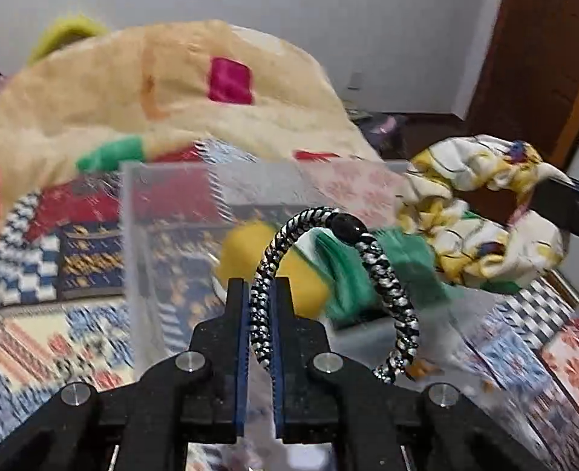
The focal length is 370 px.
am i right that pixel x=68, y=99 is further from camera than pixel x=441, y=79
nope
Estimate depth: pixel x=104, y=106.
It's about 0.516 metres away.
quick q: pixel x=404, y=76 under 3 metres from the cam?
yep
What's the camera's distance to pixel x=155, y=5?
1.106 metres.
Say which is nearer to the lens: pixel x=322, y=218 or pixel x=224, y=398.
Pixel x=224, y=398 is the nearer one.
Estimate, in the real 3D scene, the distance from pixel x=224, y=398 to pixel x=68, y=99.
Approximately 0.604 metres.
